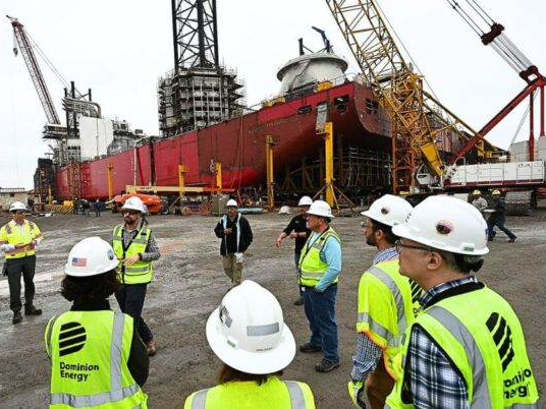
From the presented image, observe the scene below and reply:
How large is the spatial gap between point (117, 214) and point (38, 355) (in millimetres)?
26604

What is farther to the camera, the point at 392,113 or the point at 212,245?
the point at 392,113

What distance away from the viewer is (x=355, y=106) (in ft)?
67.9

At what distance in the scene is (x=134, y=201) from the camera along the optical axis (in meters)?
3.88

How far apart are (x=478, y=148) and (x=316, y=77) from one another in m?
12.7

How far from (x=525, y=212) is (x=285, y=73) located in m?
20.8

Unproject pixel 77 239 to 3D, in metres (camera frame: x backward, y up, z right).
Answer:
(-12.85, -1.38, -7.68)

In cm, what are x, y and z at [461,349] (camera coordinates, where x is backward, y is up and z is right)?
(-119, -46, 59)

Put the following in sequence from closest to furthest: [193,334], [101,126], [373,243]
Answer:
[373,243], [193,334], [101,126]

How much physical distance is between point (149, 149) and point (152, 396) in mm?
32318

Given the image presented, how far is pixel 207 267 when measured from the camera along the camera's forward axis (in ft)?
26.4

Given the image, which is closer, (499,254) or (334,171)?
(499,254)

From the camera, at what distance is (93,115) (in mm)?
59900

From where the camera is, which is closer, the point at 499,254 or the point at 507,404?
the point at 507,404

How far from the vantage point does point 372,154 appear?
27.2 metres

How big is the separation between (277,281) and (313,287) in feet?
10.8

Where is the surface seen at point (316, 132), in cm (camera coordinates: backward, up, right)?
(-2144, 434, 250)

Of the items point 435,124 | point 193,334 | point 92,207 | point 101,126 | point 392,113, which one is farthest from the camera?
point 101,126

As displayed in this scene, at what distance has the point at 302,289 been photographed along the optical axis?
3836 mm

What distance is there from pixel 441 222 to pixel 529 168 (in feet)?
66.2

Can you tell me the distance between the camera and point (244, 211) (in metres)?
21.5

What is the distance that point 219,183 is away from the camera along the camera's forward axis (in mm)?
24720

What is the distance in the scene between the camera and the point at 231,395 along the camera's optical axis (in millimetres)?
1193
